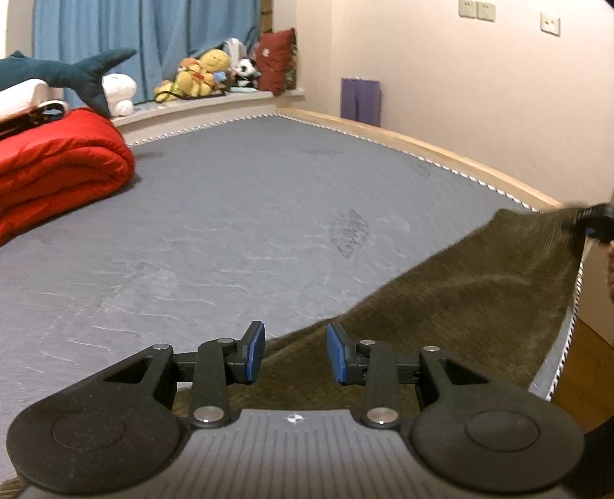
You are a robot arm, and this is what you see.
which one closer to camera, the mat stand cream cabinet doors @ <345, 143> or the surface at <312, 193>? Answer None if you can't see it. None
Guess how far the grey mattress @ <226, 230> is from the lens. Answer None if you can't see it. 55.0 cm
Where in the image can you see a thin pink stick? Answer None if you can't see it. None
